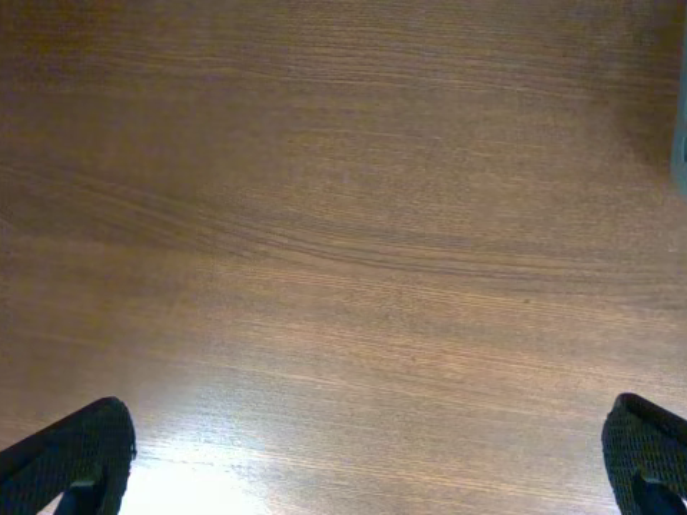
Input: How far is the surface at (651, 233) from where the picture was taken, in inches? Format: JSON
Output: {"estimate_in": 14.4}
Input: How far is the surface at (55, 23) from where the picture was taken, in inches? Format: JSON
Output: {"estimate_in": 19.4}
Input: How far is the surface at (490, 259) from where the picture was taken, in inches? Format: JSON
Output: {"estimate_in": 15.5}
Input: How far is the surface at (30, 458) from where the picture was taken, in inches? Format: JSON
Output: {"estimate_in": 2.8}
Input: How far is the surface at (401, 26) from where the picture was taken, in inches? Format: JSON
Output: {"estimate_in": 16.5}
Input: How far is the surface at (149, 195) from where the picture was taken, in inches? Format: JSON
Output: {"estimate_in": 18.2}
